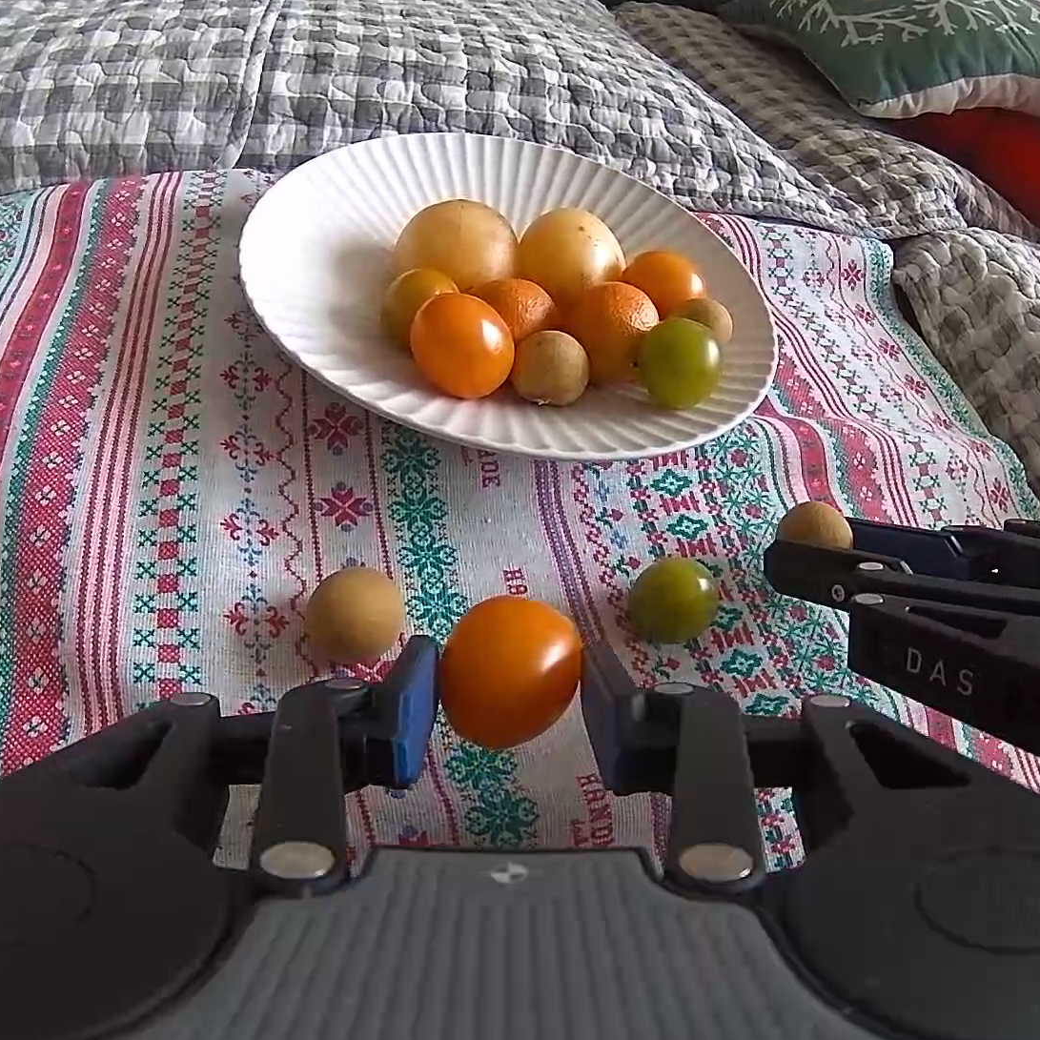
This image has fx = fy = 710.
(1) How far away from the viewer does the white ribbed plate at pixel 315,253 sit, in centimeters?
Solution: approx. 26.2 cm
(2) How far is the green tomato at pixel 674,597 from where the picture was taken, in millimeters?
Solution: approx. 207 mm
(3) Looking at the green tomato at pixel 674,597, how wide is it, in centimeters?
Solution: approx. 2.7 cm
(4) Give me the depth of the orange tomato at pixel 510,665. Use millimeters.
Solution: approx. 141 mm
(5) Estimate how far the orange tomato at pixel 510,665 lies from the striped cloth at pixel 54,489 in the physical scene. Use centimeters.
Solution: approx. 15.5 cm
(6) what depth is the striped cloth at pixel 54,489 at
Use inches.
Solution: approx. 7.5 in
